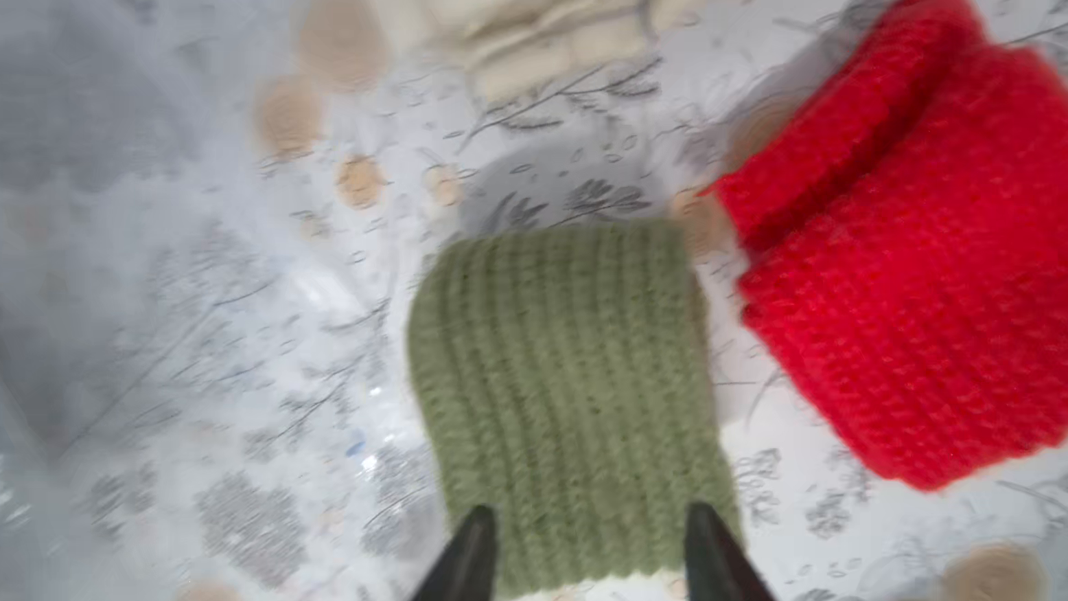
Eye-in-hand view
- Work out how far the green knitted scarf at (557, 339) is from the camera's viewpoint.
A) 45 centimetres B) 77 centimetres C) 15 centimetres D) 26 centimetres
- C)
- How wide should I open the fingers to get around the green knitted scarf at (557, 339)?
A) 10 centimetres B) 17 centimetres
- A)
